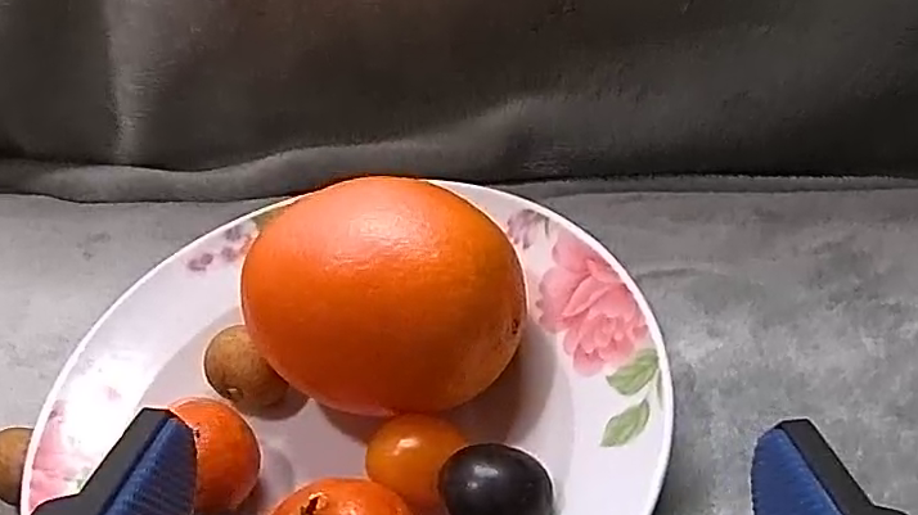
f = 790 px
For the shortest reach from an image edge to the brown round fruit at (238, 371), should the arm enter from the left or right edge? left
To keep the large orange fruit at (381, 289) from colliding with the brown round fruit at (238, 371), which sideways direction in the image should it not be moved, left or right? left
